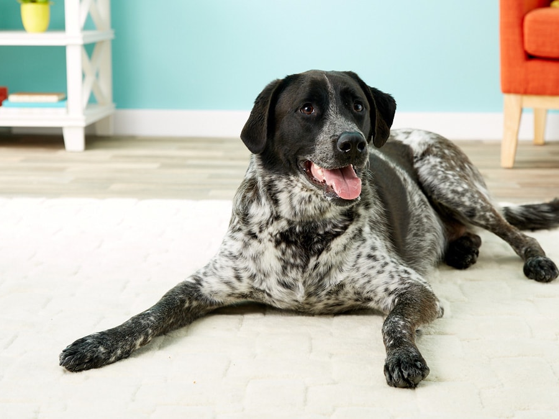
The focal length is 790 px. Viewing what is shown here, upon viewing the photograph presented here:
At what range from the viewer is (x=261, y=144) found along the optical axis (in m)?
2.07

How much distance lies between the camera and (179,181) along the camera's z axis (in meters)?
3.84

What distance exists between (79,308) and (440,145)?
137cm

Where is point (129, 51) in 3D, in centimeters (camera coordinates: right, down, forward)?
(-92, -98, 492)

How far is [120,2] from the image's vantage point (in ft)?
15.9

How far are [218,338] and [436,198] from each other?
106 cm

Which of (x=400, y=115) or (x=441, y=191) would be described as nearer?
(x=441, y=191)

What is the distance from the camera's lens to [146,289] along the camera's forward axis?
7.76 feet

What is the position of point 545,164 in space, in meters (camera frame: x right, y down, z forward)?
(1.42, -0.24, 4.21)

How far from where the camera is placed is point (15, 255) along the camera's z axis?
2672mm

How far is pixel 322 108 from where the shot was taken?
6.65 ft

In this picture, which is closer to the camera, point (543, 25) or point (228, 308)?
point (228, 308)

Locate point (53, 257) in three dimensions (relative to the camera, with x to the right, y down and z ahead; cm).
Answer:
(-75, 16, 266)

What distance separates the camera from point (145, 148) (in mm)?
4646

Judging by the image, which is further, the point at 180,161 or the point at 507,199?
the point at 180,161

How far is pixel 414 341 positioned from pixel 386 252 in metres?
0.36

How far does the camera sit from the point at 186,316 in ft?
6.86

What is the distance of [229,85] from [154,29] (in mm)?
565

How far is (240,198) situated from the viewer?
218 cm

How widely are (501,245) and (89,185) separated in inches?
75.8

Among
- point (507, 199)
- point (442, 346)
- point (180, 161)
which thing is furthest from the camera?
point (180, 161)

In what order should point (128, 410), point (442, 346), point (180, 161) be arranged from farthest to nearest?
1. point (180, 161)
2. point (442, 346)
3. point (128, 410)

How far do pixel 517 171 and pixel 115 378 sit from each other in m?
2.85
